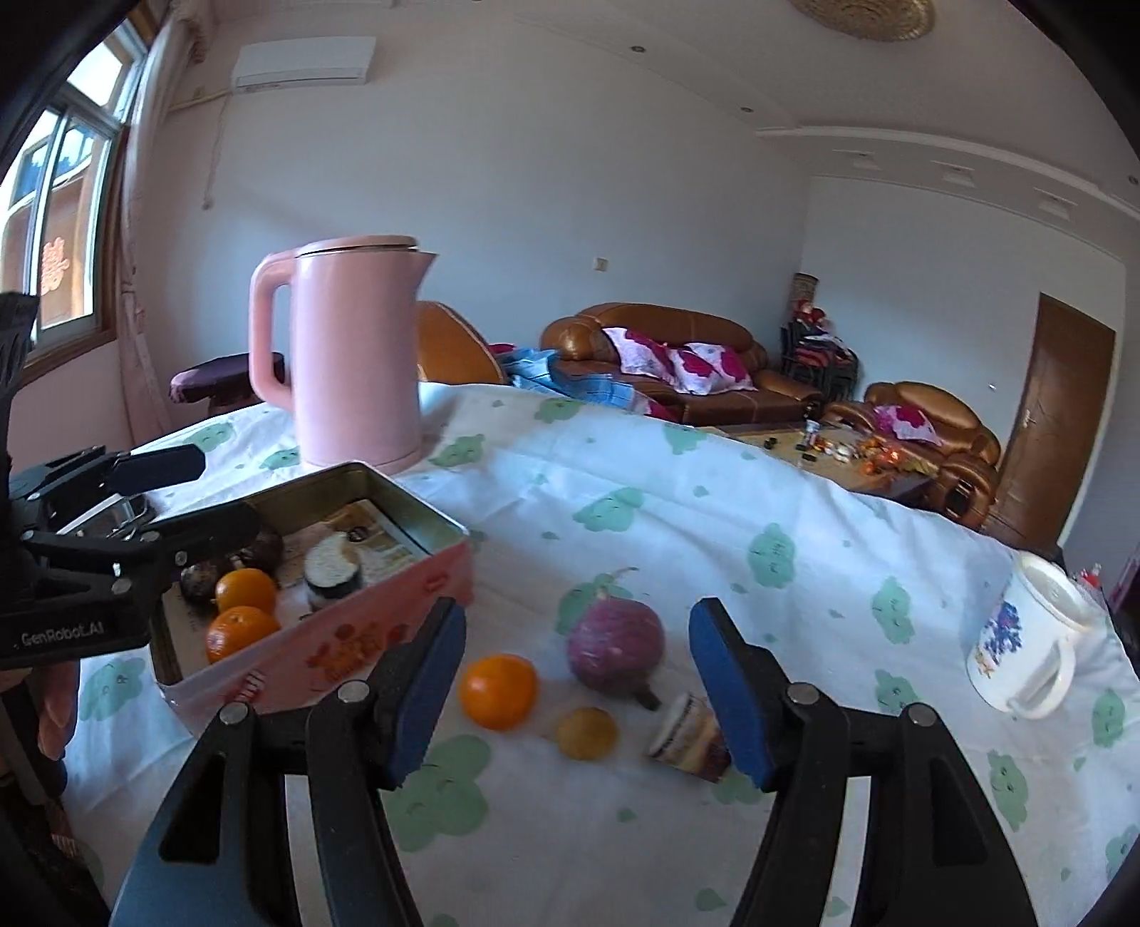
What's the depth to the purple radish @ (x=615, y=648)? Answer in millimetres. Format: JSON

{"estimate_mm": 192}

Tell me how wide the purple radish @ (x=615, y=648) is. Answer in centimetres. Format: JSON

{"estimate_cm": 4.5}

